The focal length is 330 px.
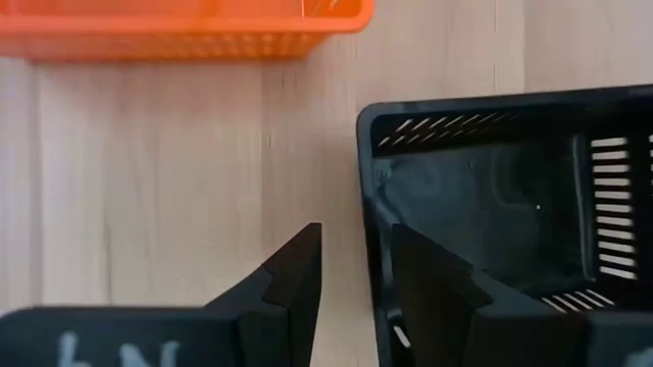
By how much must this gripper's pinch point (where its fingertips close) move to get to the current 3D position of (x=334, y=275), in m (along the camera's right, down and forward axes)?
(-0.007, 0.026, 0.054)

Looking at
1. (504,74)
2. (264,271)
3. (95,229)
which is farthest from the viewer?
(504,74)

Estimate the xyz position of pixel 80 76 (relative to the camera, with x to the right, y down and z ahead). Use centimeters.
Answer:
(-10.8, -4.7, 14.3)

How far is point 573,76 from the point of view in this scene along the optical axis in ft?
0.605

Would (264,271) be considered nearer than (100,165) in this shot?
Yes

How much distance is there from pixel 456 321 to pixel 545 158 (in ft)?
0.484

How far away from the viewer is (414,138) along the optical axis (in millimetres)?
144

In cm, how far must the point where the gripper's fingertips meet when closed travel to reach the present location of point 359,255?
5.9

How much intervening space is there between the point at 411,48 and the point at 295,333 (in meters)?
0.153

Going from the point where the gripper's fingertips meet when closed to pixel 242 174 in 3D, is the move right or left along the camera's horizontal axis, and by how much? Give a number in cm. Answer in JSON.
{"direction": "left", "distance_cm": 5.0}

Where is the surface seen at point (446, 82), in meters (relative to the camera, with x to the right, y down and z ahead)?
(0.062, -0.054, 0.171)

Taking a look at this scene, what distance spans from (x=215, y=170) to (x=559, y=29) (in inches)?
7.89

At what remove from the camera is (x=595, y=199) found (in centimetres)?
17.6

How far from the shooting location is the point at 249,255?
0.511 feet

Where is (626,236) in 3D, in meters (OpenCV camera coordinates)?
(0.150, 0.026, 0.164)

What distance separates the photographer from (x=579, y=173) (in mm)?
175

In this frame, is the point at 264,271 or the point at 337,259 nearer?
the point at 264,271

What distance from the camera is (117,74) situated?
0.146m

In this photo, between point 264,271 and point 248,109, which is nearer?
point 264,271

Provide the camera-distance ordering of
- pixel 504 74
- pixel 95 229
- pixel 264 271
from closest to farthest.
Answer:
pixel 264 271 → pixel 95 229 → pixel 504 74

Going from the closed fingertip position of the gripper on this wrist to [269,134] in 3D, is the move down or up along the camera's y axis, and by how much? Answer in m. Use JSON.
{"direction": "up", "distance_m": 0.043}

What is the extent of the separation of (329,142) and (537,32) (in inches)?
5.21

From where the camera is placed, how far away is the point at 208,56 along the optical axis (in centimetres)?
14.8

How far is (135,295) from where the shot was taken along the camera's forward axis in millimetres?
148

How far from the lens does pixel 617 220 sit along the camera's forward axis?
0.167m

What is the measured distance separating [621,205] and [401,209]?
0.369 feet

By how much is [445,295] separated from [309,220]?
10.0 centimetres
